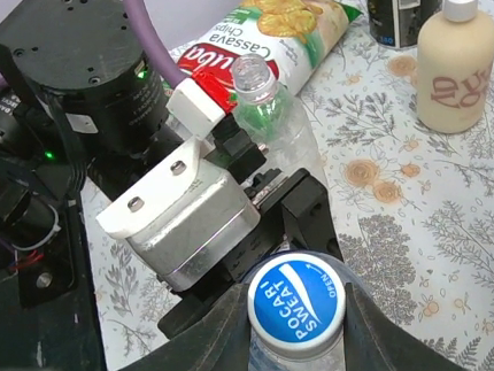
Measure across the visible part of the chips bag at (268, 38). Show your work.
True span ~ 12.9 cm
Opposite edges: (233, 10), (311, 72)
Span in pixels = sqrt((311 - 233)**2 + (72 - 10)**2) = 100 px
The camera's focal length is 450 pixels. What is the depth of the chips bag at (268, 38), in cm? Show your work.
Depth = focal length * true span / span in pixels = 450 * 12.9 / 100 = 58.0 cm
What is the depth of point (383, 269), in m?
0.458
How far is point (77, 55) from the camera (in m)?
0.189
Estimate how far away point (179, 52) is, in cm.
71.9
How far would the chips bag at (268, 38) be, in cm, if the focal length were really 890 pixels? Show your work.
Depth = focal length * true span / span in pixels = 890 * 12.9 / 100 = 114.8 cm
